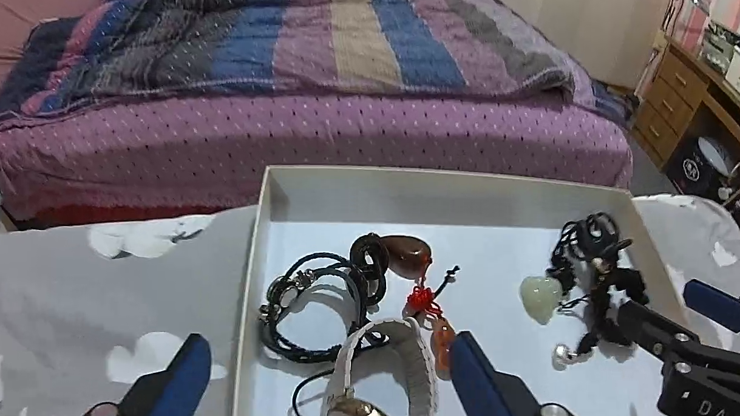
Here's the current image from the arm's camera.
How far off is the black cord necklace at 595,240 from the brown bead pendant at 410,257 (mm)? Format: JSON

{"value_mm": 152}

